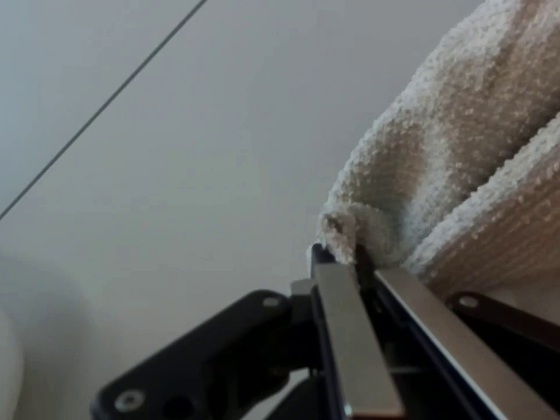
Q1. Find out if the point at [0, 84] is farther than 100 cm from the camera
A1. nope

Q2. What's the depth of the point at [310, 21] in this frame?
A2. 60.8 cm

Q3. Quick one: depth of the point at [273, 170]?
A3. 62.6 cm

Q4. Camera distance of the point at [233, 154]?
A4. 64.2 cm

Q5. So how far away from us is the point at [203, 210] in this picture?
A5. 65.3 cm

